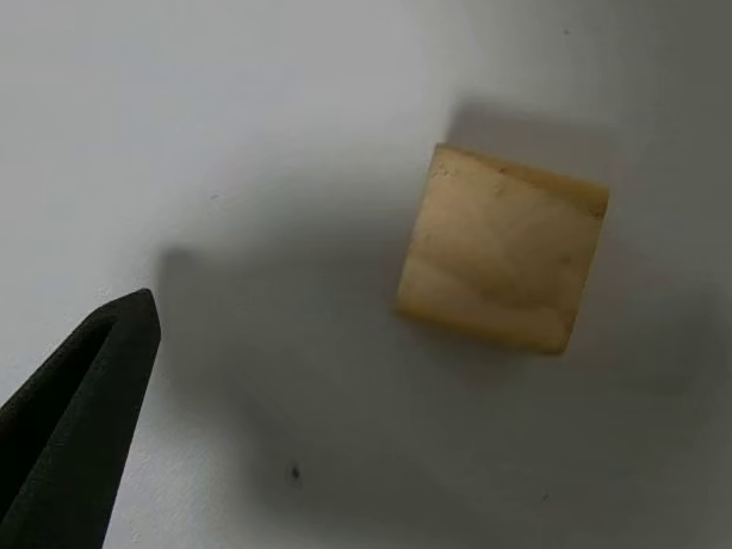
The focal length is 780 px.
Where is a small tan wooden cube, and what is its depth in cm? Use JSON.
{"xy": [501, 246], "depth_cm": 10.9}
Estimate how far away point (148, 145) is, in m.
0.136
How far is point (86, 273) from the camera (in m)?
0.139
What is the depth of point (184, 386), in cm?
14.0
